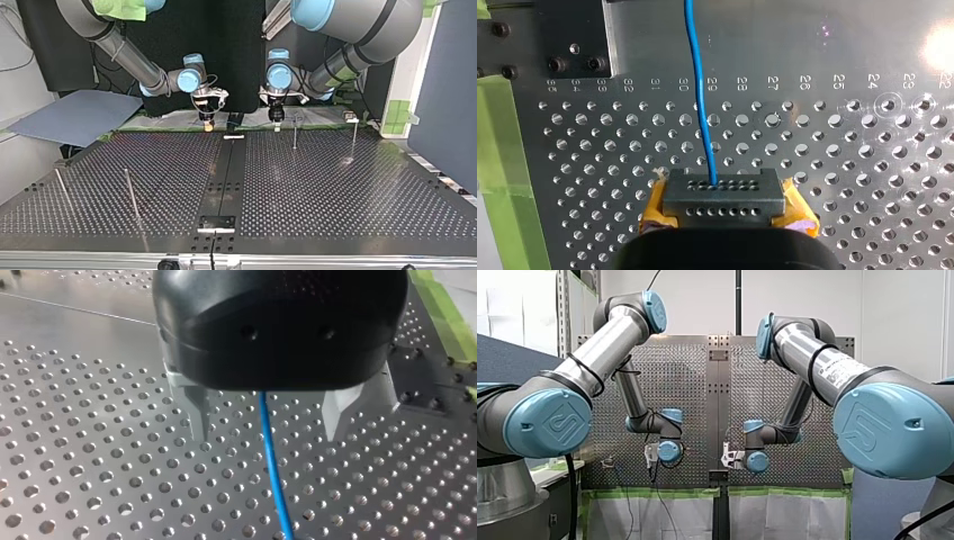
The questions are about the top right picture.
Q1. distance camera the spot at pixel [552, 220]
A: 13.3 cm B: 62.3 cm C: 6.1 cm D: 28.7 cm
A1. D

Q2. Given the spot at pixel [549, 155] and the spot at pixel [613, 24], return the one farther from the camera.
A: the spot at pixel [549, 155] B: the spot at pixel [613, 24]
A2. A

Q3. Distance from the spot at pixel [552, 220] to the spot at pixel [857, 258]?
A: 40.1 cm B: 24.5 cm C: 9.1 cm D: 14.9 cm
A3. B

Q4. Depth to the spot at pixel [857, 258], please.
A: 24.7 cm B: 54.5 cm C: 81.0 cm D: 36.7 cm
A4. A

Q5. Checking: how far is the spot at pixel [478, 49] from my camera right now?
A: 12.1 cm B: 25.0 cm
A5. B

